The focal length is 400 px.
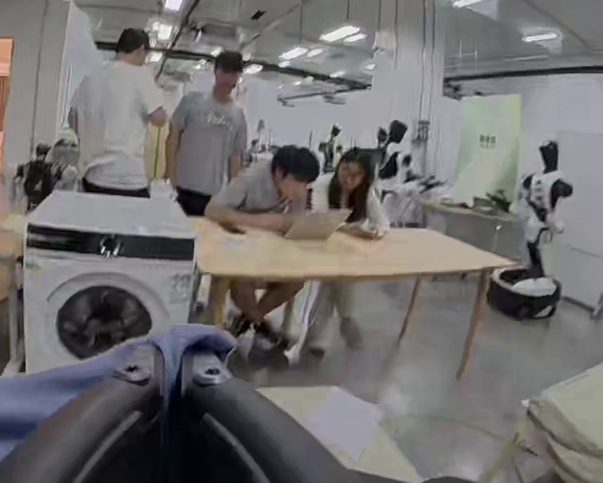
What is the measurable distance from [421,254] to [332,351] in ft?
2.780

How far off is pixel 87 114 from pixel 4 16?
15.219ft

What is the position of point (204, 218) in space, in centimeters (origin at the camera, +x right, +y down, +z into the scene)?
(-50.4, -11.5, 202.1)

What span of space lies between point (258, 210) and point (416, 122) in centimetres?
507.5

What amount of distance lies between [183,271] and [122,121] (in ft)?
3.380

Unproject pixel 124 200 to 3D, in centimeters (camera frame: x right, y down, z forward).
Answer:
(-76.8, -17.2, 159.6)

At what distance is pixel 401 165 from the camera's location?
4.064 meters

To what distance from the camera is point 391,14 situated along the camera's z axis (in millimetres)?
5935

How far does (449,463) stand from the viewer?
1597mm

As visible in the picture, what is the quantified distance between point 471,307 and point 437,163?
11.703 ft

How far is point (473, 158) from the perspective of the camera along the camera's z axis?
15.867ft

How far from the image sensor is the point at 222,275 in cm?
130.8

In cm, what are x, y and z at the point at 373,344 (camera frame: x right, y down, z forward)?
(50.8, 68.3, 264.9)

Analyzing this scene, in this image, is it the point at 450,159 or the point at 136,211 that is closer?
the point at 136,211

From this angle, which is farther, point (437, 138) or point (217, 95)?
point (437, 138)

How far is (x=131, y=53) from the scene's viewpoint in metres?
1.838

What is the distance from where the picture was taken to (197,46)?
25.294ft

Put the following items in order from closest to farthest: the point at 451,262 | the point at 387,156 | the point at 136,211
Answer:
the point at 136,211 < the point at 451,262 < the point at 387,156

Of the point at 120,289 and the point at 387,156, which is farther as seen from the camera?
the point at 387,156

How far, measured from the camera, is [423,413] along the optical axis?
195.4 cm

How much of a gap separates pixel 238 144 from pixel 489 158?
11.466ft

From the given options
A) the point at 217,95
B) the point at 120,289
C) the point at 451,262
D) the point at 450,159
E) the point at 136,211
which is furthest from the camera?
the point at 450,159

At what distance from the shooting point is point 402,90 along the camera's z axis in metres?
6.193
